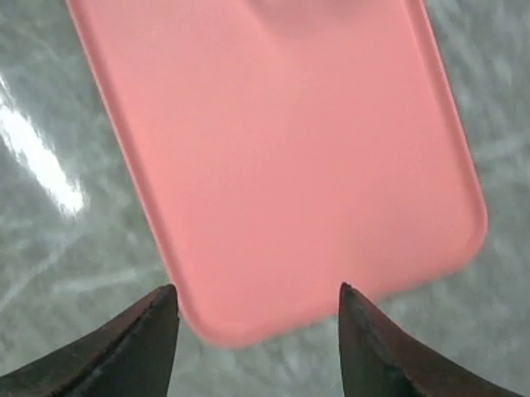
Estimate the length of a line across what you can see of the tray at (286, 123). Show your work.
Real size ~ 22.1 cm
Opposite edges: (120, 141), (431, 31)
Size in pixels = sqrt((431 - 120)**2 + (141 - 31)**2) = 330 px
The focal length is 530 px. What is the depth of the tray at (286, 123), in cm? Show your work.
Distance from the camera = focal length * real size / size in pixels = 530 * 22.1 / 330 = 35.5 cm
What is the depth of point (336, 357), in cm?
38.4
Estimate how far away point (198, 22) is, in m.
0.354
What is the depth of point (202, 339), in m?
0.377
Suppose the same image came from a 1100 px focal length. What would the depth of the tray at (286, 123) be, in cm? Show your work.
Distance from the camera = focal length * real size / size in pixels = 1100 * 22.1 / 330 = 73.7 cm
